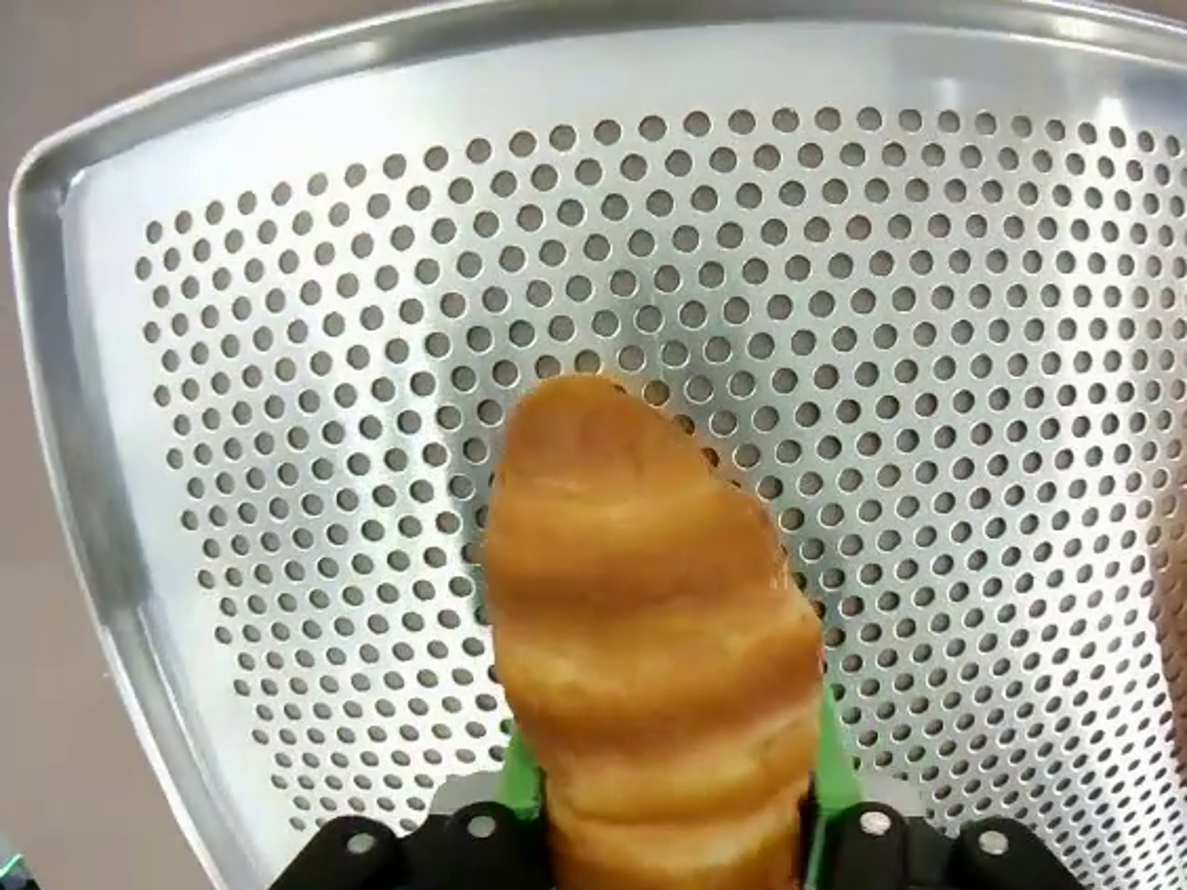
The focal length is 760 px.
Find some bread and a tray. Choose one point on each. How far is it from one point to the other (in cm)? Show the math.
Bread: pixel (661, 642), depth ≈ 10.4 cm
Tray: pixel (971, 266), depth ≈ 13.7 cm
Gap across the image ≈ 8.9 cm
Depth gap = 13.7 - 10.4 = 3.3 cm
Distance = sqrt(gap across the image^2 + depth gap^2) = sqrt(8.9^2 + 3.3^2) = 9.5 cm
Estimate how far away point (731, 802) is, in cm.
10.4
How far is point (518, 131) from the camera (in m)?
0.125
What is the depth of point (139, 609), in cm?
15.1
